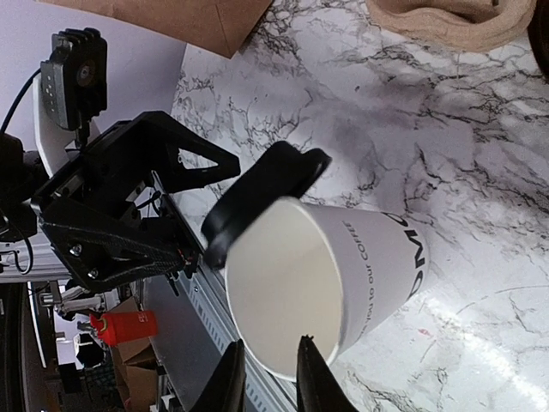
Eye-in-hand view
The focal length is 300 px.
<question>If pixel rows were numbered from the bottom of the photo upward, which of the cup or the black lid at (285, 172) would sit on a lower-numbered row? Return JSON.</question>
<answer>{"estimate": "the cup"}</answer>
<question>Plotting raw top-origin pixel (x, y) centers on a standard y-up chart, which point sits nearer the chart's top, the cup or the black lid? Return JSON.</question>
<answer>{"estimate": "the cup"}</answer>
